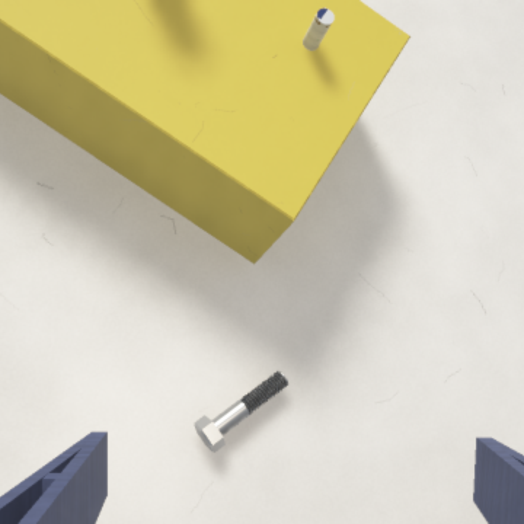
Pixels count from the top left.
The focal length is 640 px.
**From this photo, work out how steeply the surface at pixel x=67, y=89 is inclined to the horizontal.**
90°

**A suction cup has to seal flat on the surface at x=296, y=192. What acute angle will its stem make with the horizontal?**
90°

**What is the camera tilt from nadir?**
21°

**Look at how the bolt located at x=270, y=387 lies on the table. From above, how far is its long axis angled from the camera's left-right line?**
37°

